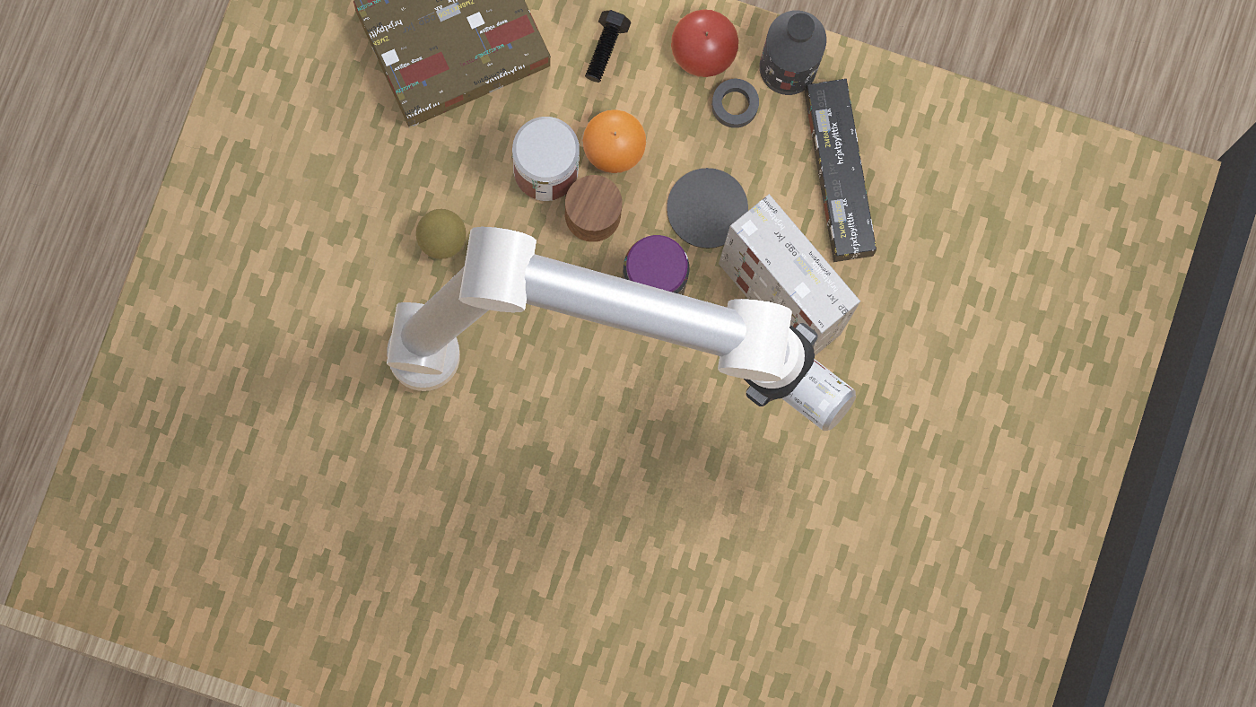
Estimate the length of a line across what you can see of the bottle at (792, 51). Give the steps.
Real size ≈ 6.5 cm
Edge pixels: (765, 43), (820, 61)
Apparent size = √((820 - 765)² + (61 - 43)²) = 58 px
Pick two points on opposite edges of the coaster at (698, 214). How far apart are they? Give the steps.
Real size ≈ 9.1 cm
Edge pixels: (682, 238), (728, 174)
Apparent size = √((728 - 682)² + (238 - 174)²) = 79 px
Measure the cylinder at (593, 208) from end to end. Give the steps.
Real size ≈ 7.4 cm
Edge pixels: (593, 175), (593, 241)
Apparent size = 241 - 175 = 66 px
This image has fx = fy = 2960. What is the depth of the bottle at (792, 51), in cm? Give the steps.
Distance from the camera = focal length · real size / apparent size = 2960 · 6.5 / 58 = 331.7 cm
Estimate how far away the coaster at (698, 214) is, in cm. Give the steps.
Distance from the camera = focal length · real size / apparent size = 2960 · 9.1 / 79 = 341.0 cm
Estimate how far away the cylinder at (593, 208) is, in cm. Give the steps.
Distance from the camera = focal length · real size / apparent size = 2960 · 7.4 / 66 = 331.9 cm
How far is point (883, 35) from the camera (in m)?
4.107
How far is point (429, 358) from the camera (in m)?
3.187
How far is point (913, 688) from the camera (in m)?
3.293
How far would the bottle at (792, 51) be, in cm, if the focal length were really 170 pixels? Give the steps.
Distance from the camera = focal length · real size / apparent size = 170 · 6.5 / 58 = 19.1 cm
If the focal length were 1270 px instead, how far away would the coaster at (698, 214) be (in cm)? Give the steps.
Distance from the camera = focal length · real size / apparent size = 1270 · 9.1 / 79 = 146.3 cm
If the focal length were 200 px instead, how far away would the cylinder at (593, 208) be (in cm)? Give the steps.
Distance from the camera = focal length · real size / apparent size = 200 · 7.4 / 66 = 22.4 cm
